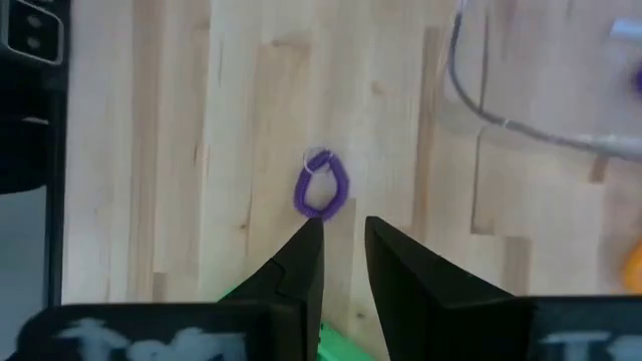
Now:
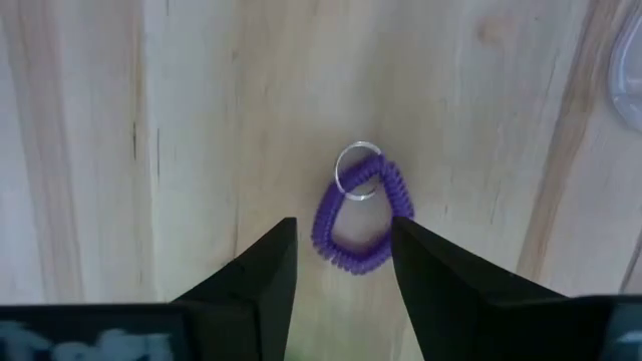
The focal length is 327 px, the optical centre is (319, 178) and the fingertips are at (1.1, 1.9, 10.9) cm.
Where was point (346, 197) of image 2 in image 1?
[311, 174]
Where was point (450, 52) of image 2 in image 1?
[360, 98]
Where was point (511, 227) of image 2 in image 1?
[404, 191]
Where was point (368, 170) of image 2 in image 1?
[322, 159]
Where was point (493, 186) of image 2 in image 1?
[391, 168]
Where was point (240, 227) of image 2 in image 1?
[253, 201]
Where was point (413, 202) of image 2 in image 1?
[349, 177]
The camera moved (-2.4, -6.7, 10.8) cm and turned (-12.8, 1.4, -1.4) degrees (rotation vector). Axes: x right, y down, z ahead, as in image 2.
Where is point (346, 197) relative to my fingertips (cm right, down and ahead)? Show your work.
Same point in image 1: (311, 174)
Lens distortion: small
Corrected for the turn = (311, 174) rotated by (12.8, -1.4, 1.4) degrees = (304, 99)
Parallax in y = 99 − 197 = -98 px
Pixels from centre = 99 − 178 = -79 px
Depth = (focal length × move down − pixels from centre × move ahead) / parallax = (327 × (-6.7) − (-79) × 10.8) / (-98) = (-2190.9 − (-853.2)) / (-98) = -1337.7 / (-98) = 13.7 cm
Right of the camera = (x − centre x) × depth / focal length = (346 − 319) × 13.7 / 327 = 1.1 cm
Down from the camera = (y − centre y) × depth / focal length = (197 − 178) × 13.7 / 327 = 0.8 cm
Offset = (right, down, depth) − fingertips = (1.1, 0.8, 13.7) − (1.1, 1.9, 10.9) = (0.0, -1.1, 2.8) cm
Would the fingertips close on that exact spot? no
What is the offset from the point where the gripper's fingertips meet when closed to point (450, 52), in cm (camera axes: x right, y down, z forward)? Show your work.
Same point in image 1: (360, 98)
Lens distortion: small
Corrected for the turn = (360, 98) rotated by (12.8, -1.4, 1.4) degrees = (358, 16)
Parallax in x = 358 − 450 = -92 px
Pixels from centre = 358 − 319 = 39 px
Depth = (focal length × move right − pixels from centre × move ahead) / parallax = (327 × (-2.4) − 39 × 10.8) / (-92) = (-784.8 − 421.2) / (-92) = -1206 / (-92) = 13.1 cm
Right of the camera = (x − centre x) × depth / focal length = (450 − 319) × 13.1 / 327 = 5.2 cm
Down from the camera = (y − centre y) × depth / focal length = (52 − 178) × 13.1 / 327 = -5.0 cm
Offset = (right, down, depth) − fingertips = (5.2, -5.0, 13.1) − (1.1, 1.9, 10.9) = (4.1, -6.9, 2.2) cm
Would the fingertips close on that exact spot? no
